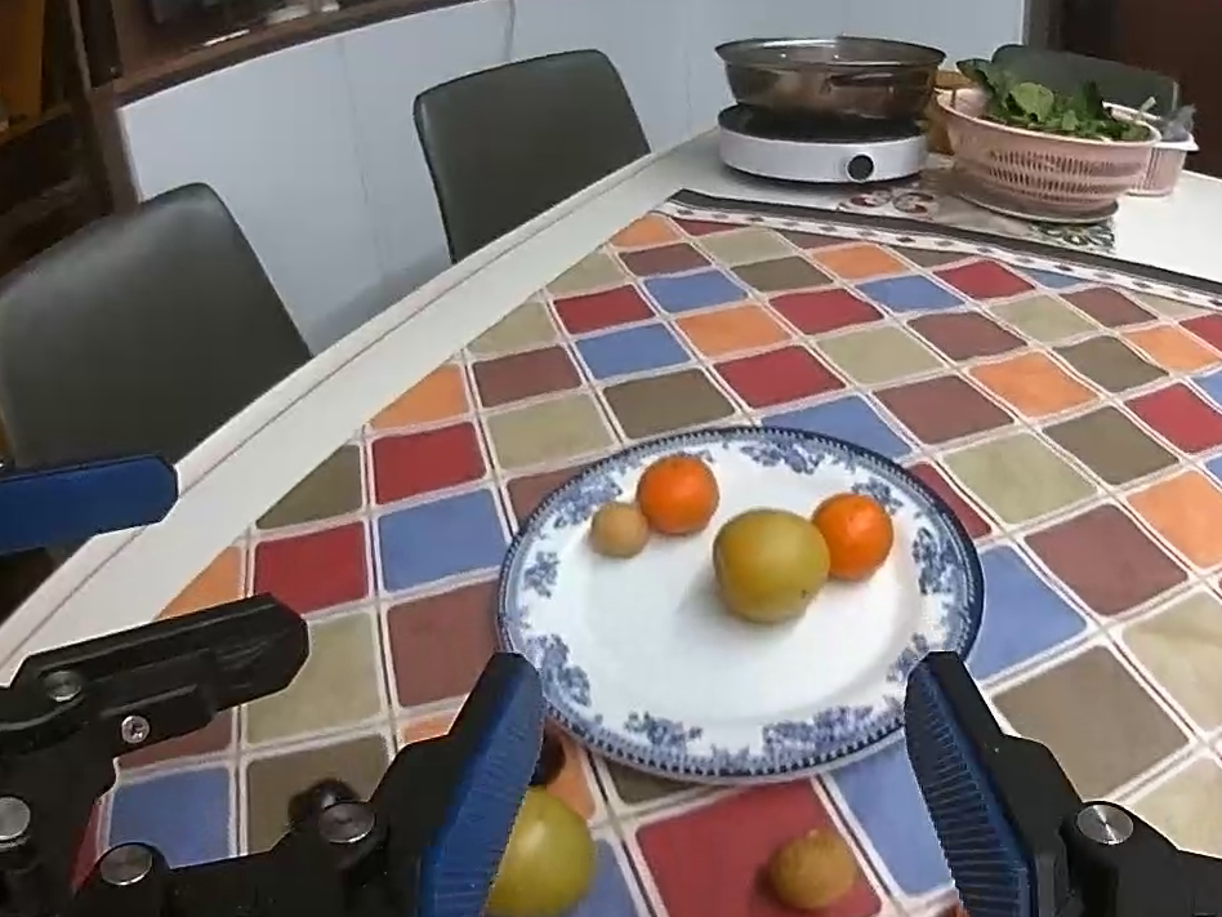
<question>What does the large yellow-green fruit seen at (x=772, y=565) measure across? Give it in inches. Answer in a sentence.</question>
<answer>The true width of the large yellow-green fruit seen at (x=772, y=565) is 1.9 inches.</answer>
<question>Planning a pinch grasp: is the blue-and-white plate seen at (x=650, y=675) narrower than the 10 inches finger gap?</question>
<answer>Yes.</answer>
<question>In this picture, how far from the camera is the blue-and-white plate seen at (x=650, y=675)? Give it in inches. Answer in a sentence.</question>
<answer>The range from the camera to the blue-and-white plate seen at (x=650, y=675) is 12.6 inches.</answer>
